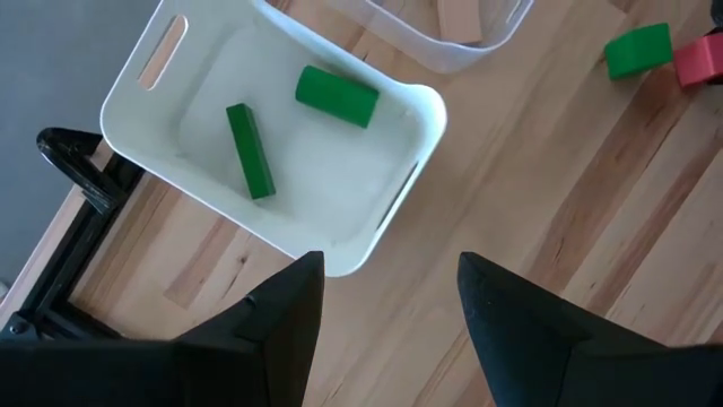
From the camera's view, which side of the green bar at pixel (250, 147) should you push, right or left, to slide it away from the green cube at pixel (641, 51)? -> Right
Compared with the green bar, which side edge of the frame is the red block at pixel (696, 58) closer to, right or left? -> Right
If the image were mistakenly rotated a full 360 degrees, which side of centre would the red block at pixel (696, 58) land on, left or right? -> Right
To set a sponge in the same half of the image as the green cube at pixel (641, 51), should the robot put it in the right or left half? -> Right
